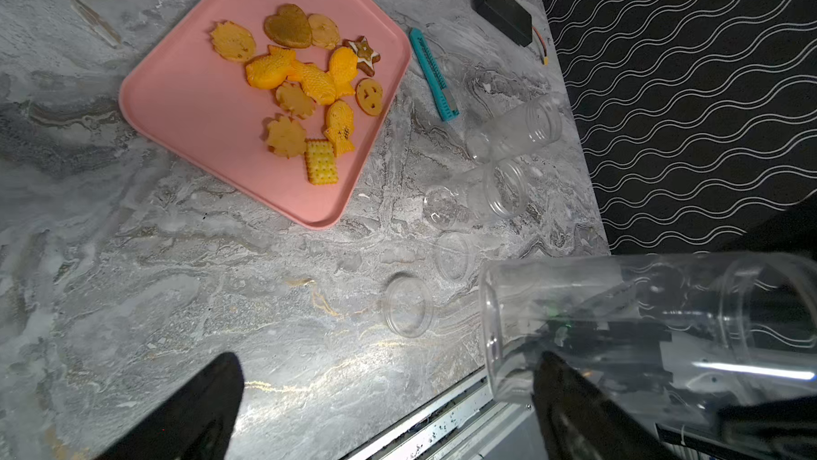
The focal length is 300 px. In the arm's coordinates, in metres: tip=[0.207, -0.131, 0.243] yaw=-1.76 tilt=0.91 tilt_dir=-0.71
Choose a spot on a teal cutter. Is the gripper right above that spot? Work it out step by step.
Teal cutter: pixel (431, 73)
Going straight down, the gripper lands at: (256, 321)
Gap right in the picture: about 0.210 m
Gap up in the picture: about 0.325 m
Picture right, in the arm's axes = (cos(yaw), sin(yaw)) = (cos(-1.76), sin(-1.76)) = (-0.188, -0.982)
Picture up, in the arm's axes = (-sin(yaw), cos(yaw)) = (0.982, -0.188)
Move = gap right * picture right + gap up * picture up = 0.210 * (-0.188, -0.982) + 0.325 * (0.982, -0.188) = (0.280, -0.267) m
Target = tip + move = (0.207, -0.131) + (0.280, -0.267) = (0.487, -0.398) m
Length of the move = sqrt(0.280^2 + (-0.267)^2) = 0.387 m
Lined up (within 0.02 m)? 0.387 >= 0.02, so no
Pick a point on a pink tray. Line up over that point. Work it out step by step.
Pink tray: pixel (187, 98)
Going straight down, the gripper lands at: (256, 321)
Gap right in the picture: about -0.084 m
Gap up in the picture: about 0.188 m
Picture right, in the arm's axes = (cos(yaw), sin(yaw)) = (cos(-1.76), sin(-1.76)) = (-0.188, -0.982)
Picture up, in the arm's axes = (-sin(yaw), cos(yaw)) = (0.982, -0.188)
Move = gap right * picture right + gap up * picture up = -0.084 * (-0.188, -0.982) + 0.188 * (0.982, -0.188) = (0.200, 0.047) m
Target = tip + move = (0.207, -0.131) + (0.200, 0.047) = (0.407, -0.084) m
Length of the move = sqrt(0.200^2 + 0.047^2) = 0.205 m
Lined up already (within 0.02 m)? 0.205 >= 0.02, so no
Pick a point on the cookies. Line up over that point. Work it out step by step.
Cookies: pixel (304, 80)
Going straight down, the gripper lands at: (256, 321)
Gap right in the picture: about 0.021 m
Gap up in the picture: about 0.240 m
Picture right, in the arm's axes = (cos(yaw), sin(yaw)) = (cos(-1.76), sin(-1.76)) = (-0.188, -0.982)
Picture up, in the arm's axes = (-sin(yaw), cos(yaw)) = (0.982, -0.188)
Move = gap right * picture right + gap up * picture up = 0.021 * (-0.188, -0.982) + 0.240 * (0.982, -0.188) = (0.232, -0.066) m
Target = tip + move = (0.207, -0.131) + (0.232, -0.066) = (0.439, -0.197) m
Length of the move = sqrt(0.232^2 + (-0.066)^2) = 0.241 m
Lined up already (within 0.02 m)? 0.241 >= 0.02, so no
